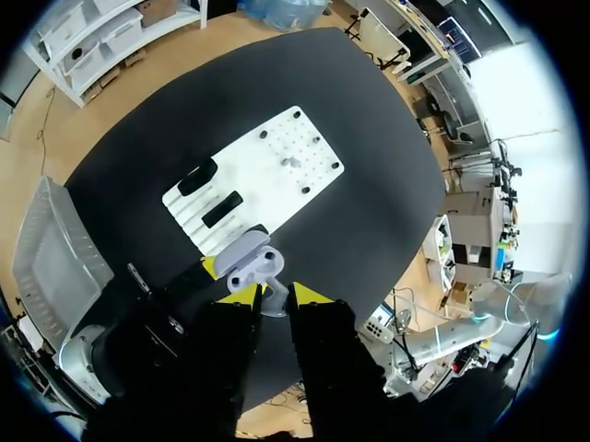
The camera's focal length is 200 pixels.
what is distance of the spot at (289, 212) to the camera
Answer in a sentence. That's 328 mm.
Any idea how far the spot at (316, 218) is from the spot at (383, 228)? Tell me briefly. roughly 178 mm
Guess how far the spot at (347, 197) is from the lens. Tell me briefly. Maybe 370 mm.
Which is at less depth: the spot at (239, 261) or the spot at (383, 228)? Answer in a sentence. The spot at (239, 261) is closest.
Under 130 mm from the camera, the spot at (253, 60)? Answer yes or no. no
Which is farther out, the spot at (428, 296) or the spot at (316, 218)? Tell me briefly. Probably the spot at (428, 296).
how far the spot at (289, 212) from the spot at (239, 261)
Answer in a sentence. It comes to 202 mm.
